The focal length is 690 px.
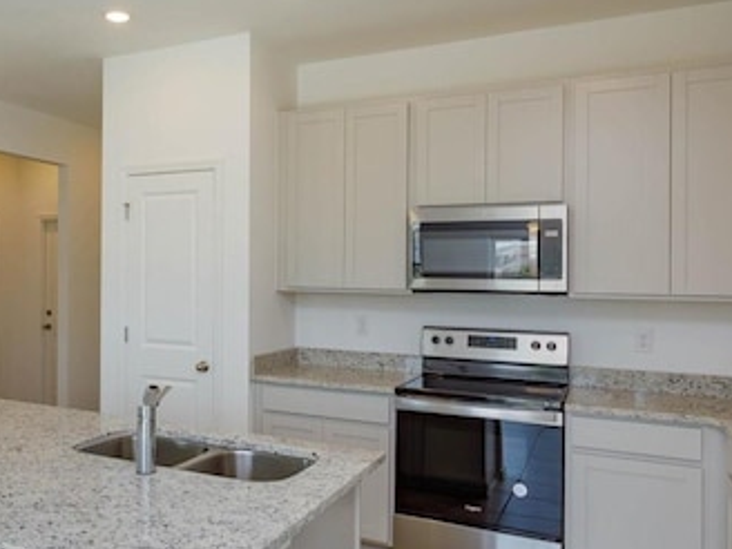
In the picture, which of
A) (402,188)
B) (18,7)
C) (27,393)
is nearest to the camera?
(18,7)

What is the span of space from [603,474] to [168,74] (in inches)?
114

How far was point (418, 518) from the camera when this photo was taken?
335 centimetres

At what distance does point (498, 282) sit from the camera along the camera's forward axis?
3.43 m

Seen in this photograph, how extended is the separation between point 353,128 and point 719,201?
1.69 metres

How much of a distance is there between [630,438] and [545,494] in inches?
16.7

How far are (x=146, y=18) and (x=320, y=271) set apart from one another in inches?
62.6

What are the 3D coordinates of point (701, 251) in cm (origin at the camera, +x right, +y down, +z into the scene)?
(139, -10, 326)

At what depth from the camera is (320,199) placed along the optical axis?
12.5ft

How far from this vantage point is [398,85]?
4008 mm

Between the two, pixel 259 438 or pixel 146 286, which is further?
pixel 146 286

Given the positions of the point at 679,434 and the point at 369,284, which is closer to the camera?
the point at 679,434

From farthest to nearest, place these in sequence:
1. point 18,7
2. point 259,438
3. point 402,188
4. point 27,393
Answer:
point 27,393 → point 402,188 → point 18,7 → point 259,438

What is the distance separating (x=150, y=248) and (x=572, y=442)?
2.34 meters

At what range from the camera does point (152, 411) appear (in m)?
1.77

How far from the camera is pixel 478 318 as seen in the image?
3.83 metres

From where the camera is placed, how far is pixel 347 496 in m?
2.01

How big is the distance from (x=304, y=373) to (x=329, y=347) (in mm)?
392

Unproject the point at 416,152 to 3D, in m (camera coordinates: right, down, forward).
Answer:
(0.23, -0.62, 3.65)

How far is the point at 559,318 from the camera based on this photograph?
12.2 ft

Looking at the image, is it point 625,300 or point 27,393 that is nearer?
point 625,300

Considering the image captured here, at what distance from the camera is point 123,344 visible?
3.80 meters

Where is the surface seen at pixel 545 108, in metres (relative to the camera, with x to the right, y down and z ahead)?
(0.81, -0.78, 3.46)
